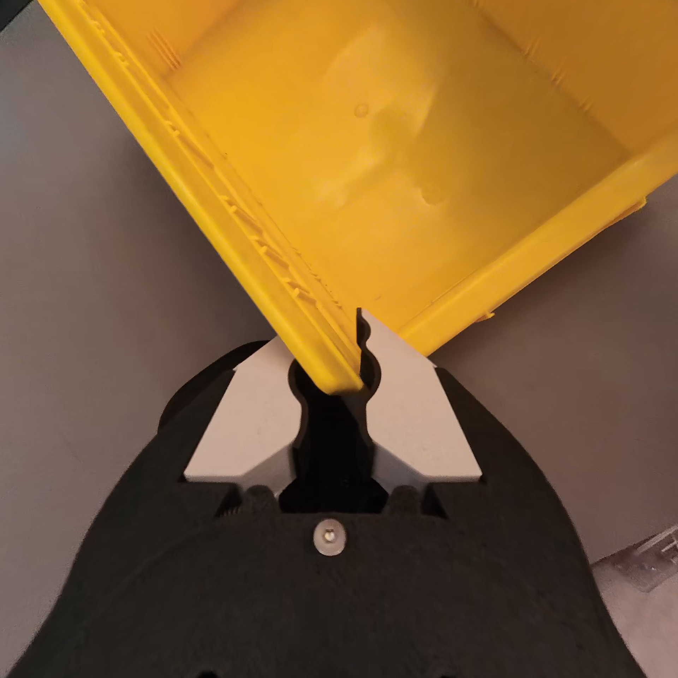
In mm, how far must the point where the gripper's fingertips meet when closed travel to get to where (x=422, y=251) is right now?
72

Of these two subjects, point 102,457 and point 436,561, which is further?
point 102,457

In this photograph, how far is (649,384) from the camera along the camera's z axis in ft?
0.516

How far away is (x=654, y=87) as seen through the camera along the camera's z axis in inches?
5.35

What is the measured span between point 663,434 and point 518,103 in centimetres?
20.6

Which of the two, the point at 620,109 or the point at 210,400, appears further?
the point at 620,109

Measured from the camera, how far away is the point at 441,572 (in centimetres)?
4.6

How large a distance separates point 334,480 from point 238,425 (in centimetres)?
11.2

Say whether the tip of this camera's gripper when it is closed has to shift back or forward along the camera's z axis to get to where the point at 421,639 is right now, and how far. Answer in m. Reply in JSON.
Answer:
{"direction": "back", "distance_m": 0.113}

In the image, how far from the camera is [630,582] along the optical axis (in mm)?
158

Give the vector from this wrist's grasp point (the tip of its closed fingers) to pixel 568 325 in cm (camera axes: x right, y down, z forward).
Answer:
(13.4, 0.6, 1.3)

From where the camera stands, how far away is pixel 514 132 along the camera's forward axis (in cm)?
17.1

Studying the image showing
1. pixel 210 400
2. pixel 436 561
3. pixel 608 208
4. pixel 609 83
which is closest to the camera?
pixel 436 561

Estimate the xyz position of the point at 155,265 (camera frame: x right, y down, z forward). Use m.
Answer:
(-0.139, -0.056, 0.215)

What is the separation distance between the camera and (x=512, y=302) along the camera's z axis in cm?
17.2

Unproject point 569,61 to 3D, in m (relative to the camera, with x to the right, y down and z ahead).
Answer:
(0.128, -0.153, 0.157)

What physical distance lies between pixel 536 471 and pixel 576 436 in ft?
0.448

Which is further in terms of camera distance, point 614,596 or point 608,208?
point 614,596

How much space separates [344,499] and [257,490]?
123mm

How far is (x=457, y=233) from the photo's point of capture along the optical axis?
0.176 meters

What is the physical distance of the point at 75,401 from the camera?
223 millimetres

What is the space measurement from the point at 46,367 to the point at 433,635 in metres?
0.313

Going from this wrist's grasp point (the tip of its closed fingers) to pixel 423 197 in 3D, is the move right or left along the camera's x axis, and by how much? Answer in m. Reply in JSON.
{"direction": "right", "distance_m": 0.054}

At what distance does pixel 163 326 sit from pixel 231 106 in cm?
16.6

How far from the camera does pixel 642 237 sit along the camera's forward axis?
161 millimetres

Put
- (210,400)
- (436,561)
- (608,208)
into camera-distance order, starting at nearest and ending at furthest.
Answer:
1. (436,561)
2. (210,400)
3. (608,208)

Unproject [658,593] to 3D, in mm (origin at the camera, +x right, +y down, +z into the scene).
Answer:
(177, 141, 158)
